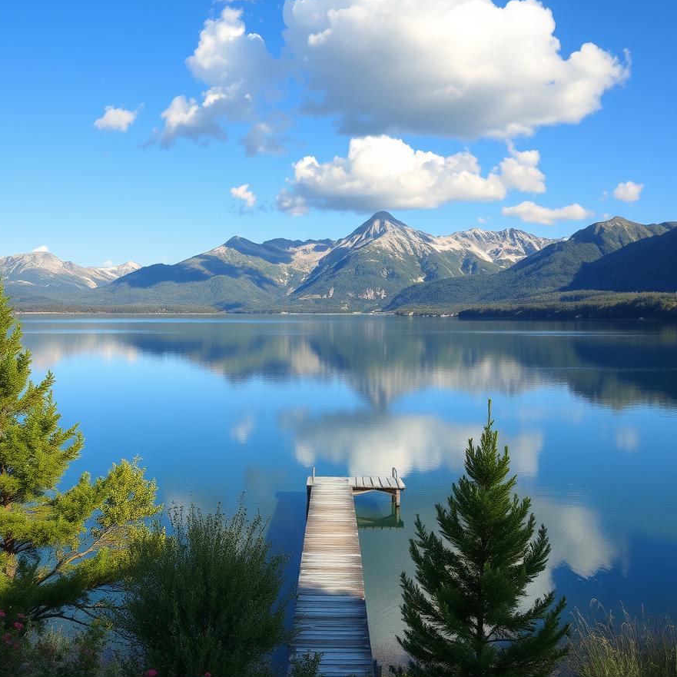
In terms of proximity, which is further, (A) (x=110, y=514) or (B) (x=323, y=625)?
(A) (x=110, y=514)

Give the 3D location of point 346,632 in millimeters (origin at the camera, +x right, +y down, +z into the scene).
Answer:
(255, 9268, 18691)

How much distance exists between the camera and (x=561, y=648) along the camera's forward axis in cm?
1948

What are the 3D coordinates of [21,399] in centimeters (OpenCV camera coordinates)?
(-1186, 228, 2144)

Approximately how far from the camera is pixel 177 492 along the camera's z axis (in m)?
37.6

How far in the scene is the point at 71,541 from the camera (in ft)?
65.7

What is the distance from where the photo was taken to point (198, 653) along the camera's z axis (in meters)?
12.7

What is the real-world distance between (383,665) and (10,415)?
51.5 ft

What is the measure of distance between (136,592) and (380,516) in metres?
22.1

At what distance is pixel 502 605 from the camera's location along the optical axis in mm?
14022

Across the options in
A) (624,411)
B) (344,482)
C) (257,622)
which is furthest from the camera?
(624,411)

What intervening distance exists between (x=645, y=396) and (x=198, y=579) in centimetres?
7426

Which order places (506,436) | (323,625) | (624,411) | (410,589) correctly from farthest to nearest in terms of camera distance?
(624,411)
(506,436)
(323,625)
(410,589)

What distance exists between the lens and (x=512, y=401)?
73266 mm

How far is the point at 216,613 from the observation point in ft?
44.0

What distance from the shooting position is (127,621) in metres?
14.2

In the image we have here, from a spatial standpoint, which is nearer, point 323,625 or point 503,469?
point 503,469

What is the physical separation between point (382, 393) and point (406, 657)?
59.3m

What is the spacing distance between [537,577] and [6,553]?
832 inches

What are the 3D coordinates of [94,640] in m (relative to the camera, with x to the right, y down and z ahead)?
(-5.43, 6.70, 12.97)

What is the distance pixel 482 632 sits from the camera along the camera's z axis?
14536mm

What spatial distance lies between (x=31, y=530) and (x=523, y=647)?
1542 centimetres
